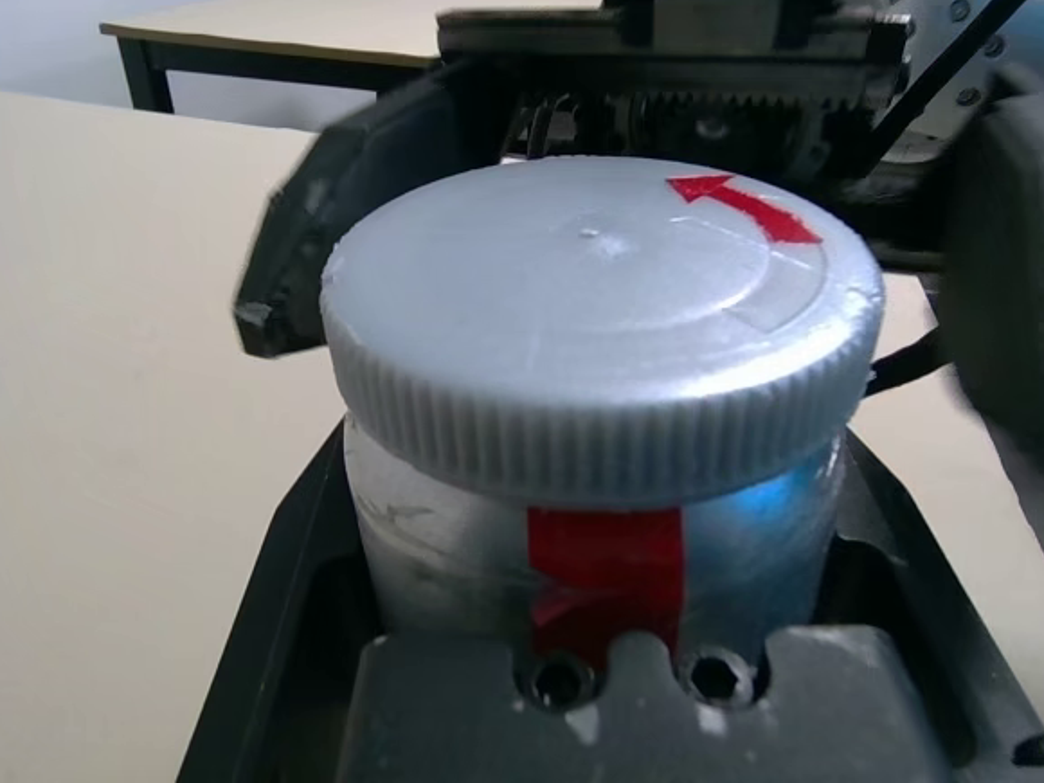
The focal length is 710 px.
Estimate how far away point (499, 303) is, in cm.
7.4
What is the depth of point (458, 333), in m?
0.069
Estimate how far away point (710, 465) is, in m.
0.066
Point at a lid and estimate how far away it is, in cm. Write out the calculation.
Location: (582, 332)
Opposite edges: (326, 332), (877, 332)
Apparent size = 877 − 326 = 551 px
True size ≈ 5.6 cm
Distance = focal length × true size ÷ apparent size = 710 × 5.6 ÷ 551 = 7.2 cm
